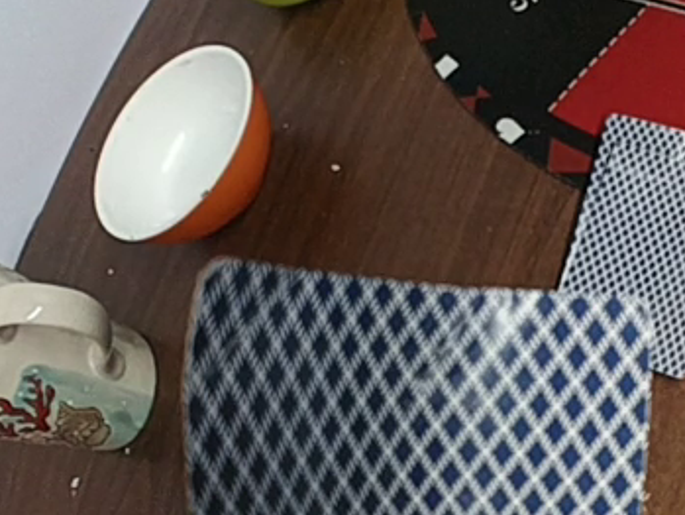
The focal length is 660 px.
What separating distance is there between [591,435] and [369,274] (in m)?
0.244

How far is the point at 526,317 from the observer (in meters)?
0.072

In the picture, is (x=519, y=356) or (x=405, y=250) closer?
(x=519, y=356)

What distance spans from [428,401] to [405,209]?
249 mm

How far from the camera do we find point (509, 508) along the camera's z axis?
0.225ft

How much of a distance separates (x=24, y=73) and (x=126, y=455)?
12.50 inches

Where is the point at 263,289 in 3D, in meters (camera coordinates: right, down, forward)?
(-0.008, 0.003, 0.070)

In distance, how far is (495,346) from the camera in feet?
0.234

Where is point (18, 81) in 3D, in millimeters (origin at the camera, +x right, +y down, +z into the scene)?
(-266, -141, 484)

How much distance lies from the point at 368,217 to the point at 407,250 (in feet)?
0.101

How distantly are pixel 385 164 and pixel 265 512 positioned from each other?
27.6 cm

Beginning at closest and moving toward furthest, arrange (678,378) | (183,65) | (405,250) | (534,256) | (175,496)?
1. (678,378)
2. (534,256)
3. (405,250)
4. (175,496)
5. (183,65)

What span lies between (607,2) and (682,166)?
0.344 feet

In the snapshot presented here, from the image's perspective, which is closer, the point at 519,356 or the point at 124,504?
the point at 519,356

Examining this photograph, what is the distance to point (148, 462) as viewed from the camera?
35.0 cm

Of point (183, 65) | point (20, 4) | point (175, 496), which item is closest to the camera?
point (175, 496)

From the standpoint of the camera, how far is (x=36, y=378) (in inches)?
11.54

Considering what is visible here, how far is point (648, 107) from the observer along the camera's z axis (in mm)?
262

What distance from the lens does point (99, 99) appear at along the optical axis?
525mm

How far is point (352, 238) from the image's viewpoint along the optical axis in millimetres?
326

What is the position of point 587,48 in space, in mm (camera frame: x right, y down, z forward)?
(115, -102, 290)

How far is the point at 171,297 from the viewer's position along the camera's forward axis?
38.3 cm

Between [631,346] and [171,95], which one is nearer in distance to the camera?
[631,346]
